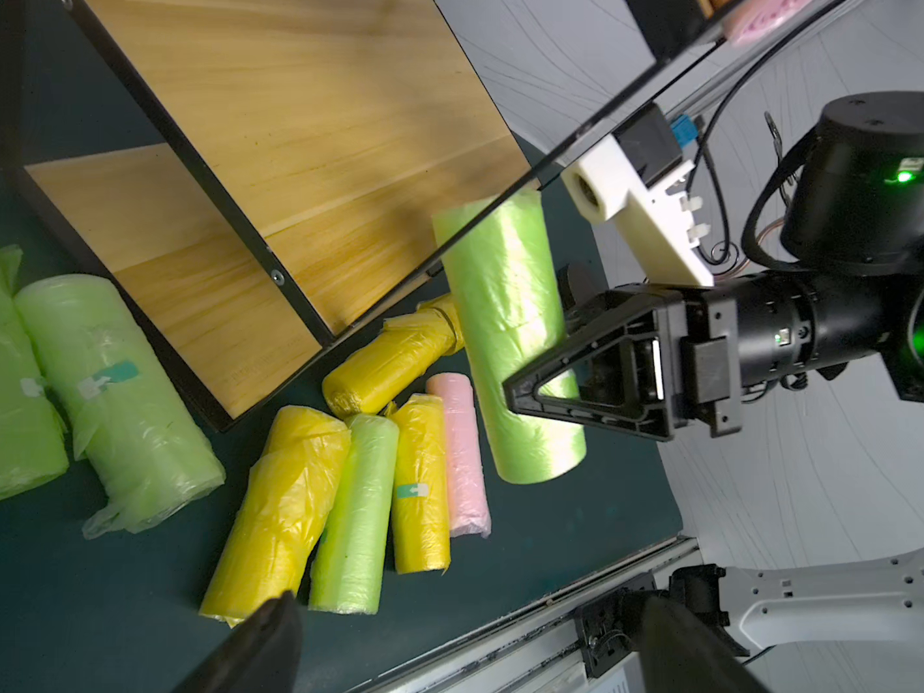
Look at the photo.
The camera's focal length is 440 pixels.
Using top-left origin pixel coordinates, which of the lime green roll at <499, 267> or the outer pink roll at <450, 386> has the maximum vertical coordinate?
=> the outer pink roll
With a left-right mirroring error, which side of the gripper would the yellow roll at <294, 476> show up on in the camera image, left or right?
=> right
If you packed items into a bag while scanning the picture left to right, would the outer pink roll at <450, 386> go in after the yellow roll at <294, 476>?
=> yes
